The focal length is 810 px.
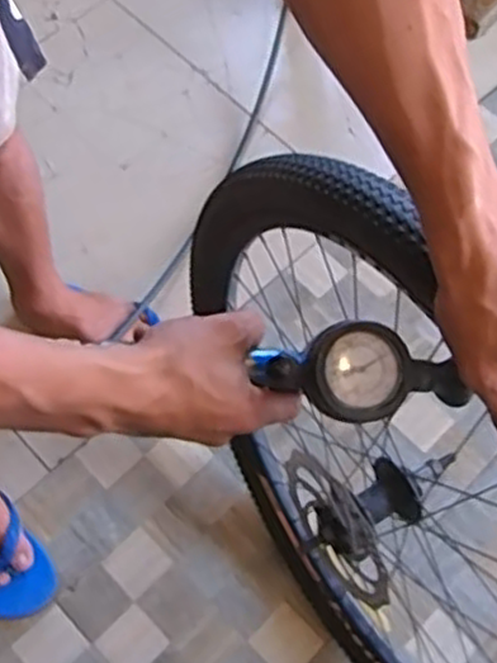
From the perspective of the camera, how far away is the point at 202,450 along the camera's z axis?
3.610 ft

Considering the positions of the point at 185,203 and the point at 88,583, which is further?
the point at 185,203

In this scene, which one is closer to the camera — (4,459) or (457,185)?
(457,185)

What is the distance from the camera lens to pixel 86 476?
107.7cm

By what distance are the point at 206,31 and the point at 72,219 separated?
447mm

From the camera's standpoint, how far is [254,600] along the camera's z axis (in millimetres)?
1013

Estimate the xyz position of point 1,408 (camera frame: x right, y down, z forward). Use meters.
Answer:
(-0.123, 0.039, 0.415)

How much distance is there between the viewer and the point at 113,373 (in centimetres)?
44.5

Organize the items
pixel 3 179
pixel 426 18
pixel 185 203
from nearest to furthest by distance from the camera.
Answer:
pixel 426 18, pixel 3 179, pixel 185 203

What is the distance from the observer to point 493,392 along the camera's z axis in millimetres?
451

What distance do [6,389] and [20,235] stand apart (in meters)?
0.564

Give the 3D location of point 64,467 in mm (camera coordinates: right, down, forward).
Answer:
(-241, 177, 1081)

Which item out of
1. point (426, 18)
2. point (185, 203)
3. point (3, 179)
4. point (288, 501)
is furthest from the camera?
point (185, 203)

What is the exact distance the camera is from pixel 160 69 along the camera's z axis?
138.0cm

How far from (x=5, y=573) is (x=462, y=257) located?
78.0 centimetres

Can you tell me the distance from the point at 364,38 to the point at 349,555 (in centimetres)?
49.0

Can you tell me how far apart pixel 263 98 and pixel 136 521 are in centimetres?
71.2

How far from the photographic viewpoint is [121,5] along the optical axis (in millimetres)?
1432

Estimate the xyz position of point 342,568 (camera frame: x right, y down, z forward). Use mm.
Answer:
(88, 219, 752)

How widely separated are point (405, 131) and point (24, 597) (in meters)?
0.816

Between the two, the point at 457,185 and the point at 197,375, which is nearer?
the point at 457,185

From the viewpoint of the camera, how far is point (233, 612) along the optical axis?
100.5 centimetres

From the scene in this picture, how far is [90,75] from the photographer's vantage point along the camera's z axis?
136.4 cm
